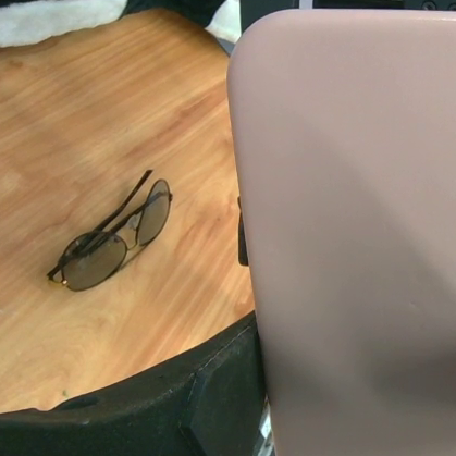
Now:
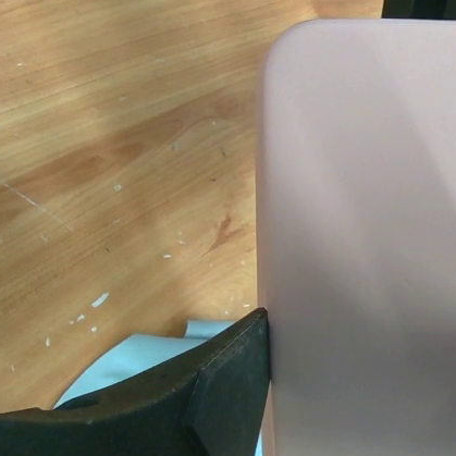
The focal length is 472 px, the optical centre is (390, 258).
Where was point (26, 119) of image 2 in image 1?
out of view
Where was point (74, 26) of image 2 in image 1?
out of view
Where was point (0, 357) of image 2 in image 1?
out of view
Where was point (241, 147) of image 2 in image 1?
out of view
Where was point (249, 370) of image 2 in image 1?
on the gripper
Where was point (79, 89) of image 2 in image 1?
out of view
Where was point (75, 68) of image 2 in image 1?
out of view
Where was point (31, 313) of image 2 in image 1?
out of view
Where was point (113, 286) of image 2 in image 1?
out of view
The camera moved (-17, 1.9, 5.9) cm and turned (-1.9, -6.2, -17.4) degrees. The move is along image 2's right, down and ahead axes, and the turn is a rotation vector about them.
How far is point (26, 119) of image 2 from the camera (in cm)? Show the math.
Match in image 1: out of view, so can't triangulate
Depth by eye ≈ 19.7 cm
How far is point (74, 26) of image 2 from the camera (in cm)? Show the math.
Match in image 1: out of view, so can't triangulate
Depth by eye ≈ 21.5 cm
